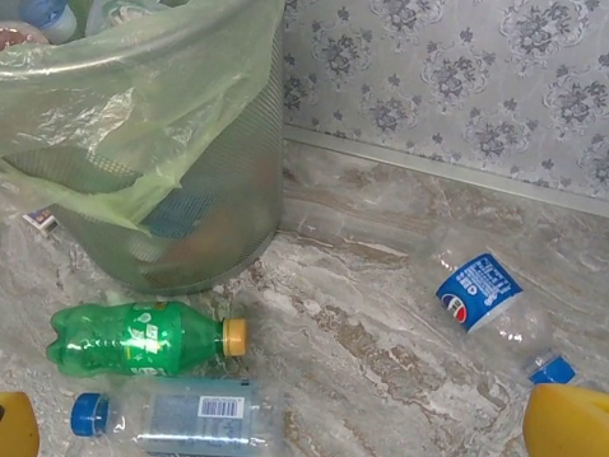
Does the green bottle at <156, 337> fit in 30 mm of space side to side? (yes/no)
No
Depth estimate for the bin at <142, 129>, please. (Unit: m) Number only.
0.257
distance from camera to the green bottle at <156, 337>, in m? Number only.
0.390
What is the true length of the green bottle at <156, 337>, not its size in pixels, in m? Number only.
0.153
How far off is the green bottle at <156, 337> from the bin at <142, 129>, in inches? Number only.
7.6
